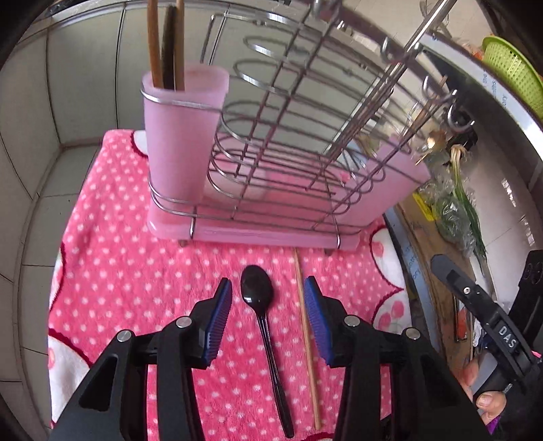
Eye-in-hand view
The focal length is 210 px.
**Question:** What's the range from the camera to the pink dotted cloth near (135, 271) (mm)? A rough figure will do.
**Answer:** About 180 millimeters.

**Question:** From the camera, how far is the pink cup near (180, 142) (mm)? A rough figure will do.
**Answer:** Approximately 120 millimeters.

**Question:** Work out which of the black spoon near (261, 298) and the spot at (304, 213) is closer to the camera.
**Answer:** The black spoon near (261, 298) is in front.

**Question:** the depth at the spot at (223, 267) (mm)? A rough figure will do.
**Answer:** 221 millimeters or so.

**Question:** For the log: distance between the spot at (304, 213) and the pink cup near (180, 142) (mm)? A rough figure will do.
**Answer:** Approximately 169 millimeters.

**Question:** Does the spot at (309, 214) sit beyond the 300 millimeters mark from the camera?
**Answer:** no

